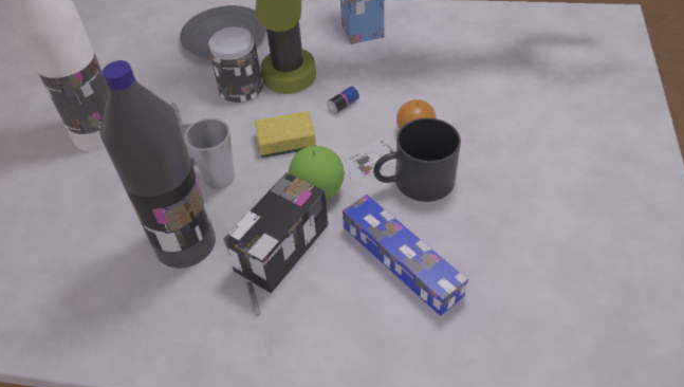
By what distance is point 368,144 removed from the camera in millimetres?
991

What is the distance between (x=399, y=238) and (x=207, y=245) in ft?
0.858

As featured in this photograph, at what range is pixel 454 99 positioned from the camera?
1.048m

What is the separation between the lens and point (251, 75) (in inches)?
40.63

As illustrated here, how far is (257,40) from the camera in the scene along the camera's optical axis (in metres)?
1.154

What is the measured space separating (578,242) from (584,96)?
29.9cm

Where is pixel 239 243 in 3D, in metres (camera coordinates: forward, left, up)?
(0.781, 0.129, -0.063)

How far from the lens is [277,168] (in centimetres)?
96.6

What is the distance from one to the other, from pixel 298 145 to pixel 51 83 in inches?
14.90

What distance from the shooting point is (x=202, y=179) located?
0.958 m

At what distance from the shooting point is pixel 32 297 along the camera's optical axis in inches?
32.75

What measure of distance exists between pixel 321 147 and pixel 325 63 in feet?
0.940

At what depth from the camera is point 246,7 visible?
1223 mm

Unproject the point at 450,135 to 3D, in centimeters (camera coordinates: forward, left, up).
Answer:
(90.1, -15.5, 8.2)

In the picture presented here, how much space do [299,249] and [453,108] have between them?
37.5 cm

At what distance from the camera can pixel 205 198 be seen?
0.933 meters

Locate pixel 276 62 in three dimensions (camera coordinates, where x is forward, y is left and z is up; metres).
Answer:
(1.052, 0.111, 0.221)
